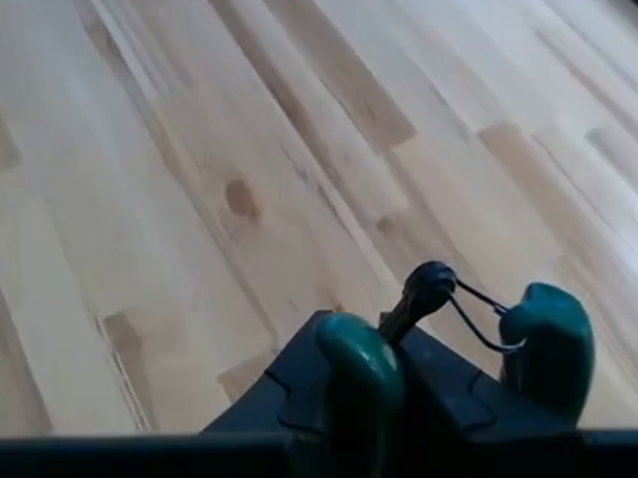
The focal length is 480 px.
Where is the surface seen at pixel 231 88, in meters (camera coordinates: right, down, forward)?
(-0.068, -0.118, 0.377)

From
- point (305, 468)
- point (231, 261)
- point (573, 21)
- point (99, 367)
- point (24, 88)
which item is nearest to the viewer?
point (305, 468)

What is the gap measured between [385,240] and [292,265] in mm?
70

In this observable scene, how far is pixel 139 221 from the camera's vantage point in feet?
1.038

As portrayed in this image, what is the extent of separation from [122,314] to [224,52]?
22.7cm

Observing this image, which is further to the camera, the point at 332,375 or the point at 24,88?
the point at 24,88

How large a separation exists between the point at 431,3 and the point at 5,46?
36.7 centimetres

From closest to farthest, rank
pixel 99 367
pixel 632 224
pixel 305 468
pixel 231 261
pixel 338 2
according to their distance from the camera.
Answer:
1. pixel 305 468
2. pixel 99 367
3. pixel 231 261
4. pixel 632 224
5. pixel 338 2

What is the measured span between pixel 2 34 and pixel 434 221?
35.7cm

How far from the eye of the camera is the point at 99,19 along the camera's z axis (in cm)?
38.6

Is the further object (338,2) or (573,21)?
(573,21)

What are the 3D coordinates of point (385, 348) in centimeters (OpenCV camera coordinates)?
(1.2, 1.9, 8.4)

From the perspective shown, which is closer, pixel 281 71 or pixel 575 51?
pixel 281 71

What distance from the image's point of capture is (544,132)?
40.9cm

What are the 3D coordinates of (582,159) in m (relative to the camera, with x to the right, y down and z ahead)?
(0.222, -0.067, 0.402)

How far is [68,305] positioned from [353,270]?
0.587ft

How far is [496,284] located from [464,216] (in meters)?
0.056

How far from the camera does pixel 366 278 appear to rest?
0.324 m

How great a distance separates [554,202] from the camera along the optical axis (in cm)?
37.8

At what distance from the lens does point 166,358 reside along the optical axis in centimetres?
28.1

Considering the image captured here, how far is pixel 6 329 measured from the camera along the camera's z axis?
27.5 centimetres

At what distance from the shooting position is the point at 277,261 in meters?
0.320

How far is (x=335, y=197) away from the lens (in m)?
0.348
